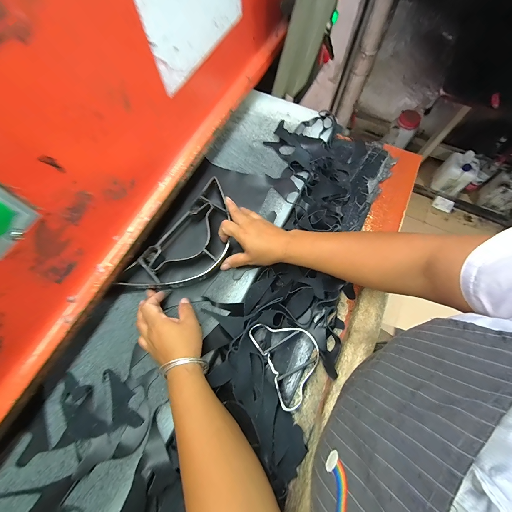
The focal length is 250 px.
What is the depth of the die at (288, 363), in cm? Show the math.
Edges: (256, 324), (296, 411)
Actual span ≈ 15.6 cm
Span in pixels = √((296 − 256)² + (411 − 324)²) = 96 px
Depth = focal length × actual span ÷ span in pixels = 250 × 15.6 ÷ 96 = 40.6 cm
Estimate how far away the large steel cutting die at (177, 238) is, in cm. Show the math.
Edges: (216, 177), (114, 285)
Actual span ≈ 27.3 cm
Span in pixels = √((216 − 114)² + (285 − 177)²) = 149 px
Depth = focal length × actual span ÷ span in pixels = 250 × 27.3 ÷ 149 = 45.8 cm
